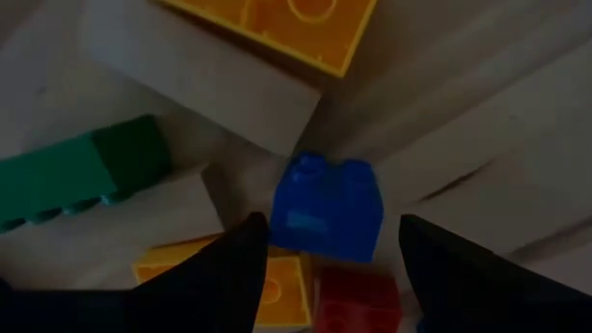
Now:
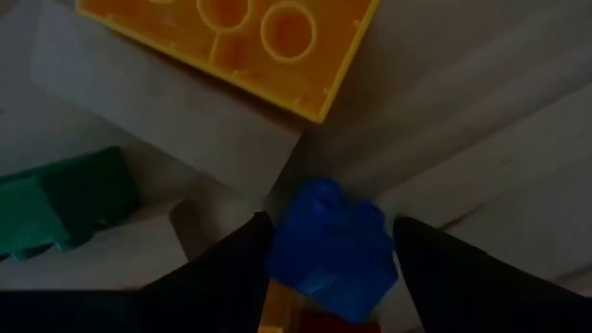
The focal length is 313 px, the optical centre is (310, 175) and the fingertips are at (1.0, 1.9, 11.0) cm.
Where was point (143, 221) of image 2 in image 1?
[176, 181]
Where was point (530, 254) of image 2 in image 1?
[536, 208]
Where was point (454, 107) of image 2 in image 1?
[463, 66]
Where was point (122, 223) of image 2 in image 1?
[157, 183]
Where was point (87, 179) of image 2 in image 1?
[127, 140]
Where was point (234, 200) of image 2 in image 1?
[258, 162]
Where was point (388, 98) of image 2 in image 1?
[401, 60]
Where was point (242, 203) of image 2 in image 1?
[266, 164]
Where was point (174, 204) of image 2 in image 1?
[204, 166]
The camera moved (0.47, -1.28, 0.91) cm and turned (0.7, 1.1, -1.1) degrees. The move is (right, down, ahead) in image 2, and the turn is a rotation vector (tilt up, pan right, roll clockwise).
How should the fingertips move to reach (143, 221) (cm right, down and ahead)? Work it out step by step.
Match in image 1: (176, 181)
Lens distortion: small
Corrected for the turn = (176, 181) rotated by (-0.7, -1.1, 1.1) degrees = (169, 182)
Disparity in y = 182 - 221 = -39 px
Pixels from centre = 182 - 175 = 7 px
Depth = (focal length * move down - pixels from centre * move ahead) / disparity = (313 * (-1.28) - 7 * 0.91) / (-39) = (-400.64 - 6.37) / (-39) = -407.01 / (-39) = 10.4 cm
Right of the camera = (x - centre x) * depth / focal length = (143 - 310) * 10.4 / 313 = -5.5 cm
Down from the camera = (y - centre y) * depth / focal length = (221 - 175) * 10.4 / 313 = 1.5 cm
From the fingertips = (right, down, depth) - fingertips = (-5.5, 1.5, 10.4) - (1.0, 1.9, 11.0) = (-6.5, -0.4, -0.6) cm
Is that point where the fingertips would close? no
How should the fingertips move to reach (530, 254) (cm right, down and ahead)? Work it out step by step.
Match in image 1: (536, 208)
Lens distortion: small
Corrected for the turn = (536, 208) rotated by (-0.7, -1.1, 1.1) degrees = (527, 216)
Disparity in y = 216 - 254 = -38 px
Pixels from centre = 216 - 175 = 41 px
Depth = (focal length * move down - pixels from centre * move ahead) / disparity = (313 * (-1.28) - 41 * 0.91) / (-38) = (-400.64 - 37.31) / (-38) = -437.95 / (-38) = 11.5 cm
Right of the camera = (x - centre x) * depth / focal length = (530 - 310) * 11.5 / 313 = 8.1 cm
Down from the camera = (y - centre y) * depth / focal length = (254 - 175) * 11.5 / 313 = 2.9 cm
From the fingertips = (right, down, depth) - fingertips = (8.1, 2.9, 11.5) - (1.0, 1.9, 11.0) = (7.1, 1.0, 0.5) cm
Is that point where the fingertips would close? no
